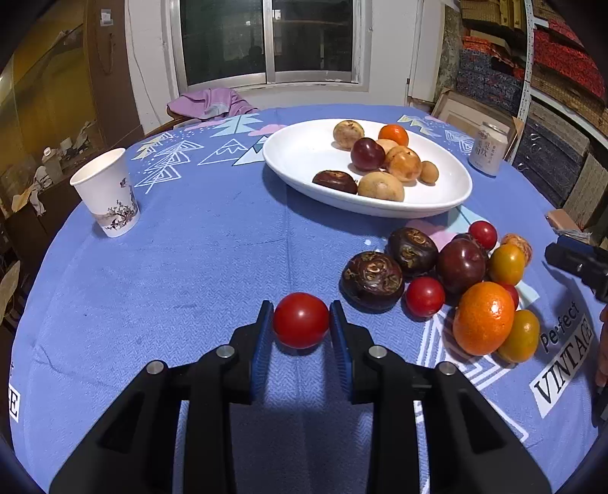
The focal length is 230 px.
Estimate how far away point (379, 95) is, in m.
1.184
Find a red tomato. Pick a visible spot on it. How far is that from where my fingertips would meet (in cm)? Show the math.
Where the fingertips would meet: at (300, 311), depth ≈ 13.1 cm
Red tomato: at (300, 320), depth ≈ 11.1 cm
Ahead = object depth - fingertip depth = 11.1 - 13.1 = -2.0 cm
Right of the fingertips ≈ 0.0 cm
Down from the fingertips ≈ -0.1 cm
Straight-line distance = sqrt(ahead^2 + right^2 + down^2) = sqrt((-2.0)^2 + 0.0^2 + (-0.1)^2) = 2.0 cm
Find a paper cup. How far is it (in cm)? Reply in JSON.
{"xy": [108, 193], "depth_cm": 17.1}
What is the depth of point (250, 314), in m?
0.147
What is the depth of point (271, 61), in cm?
102.6
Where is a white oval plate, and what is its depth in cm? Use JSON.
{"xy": [304, 159], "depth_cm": 28.3}
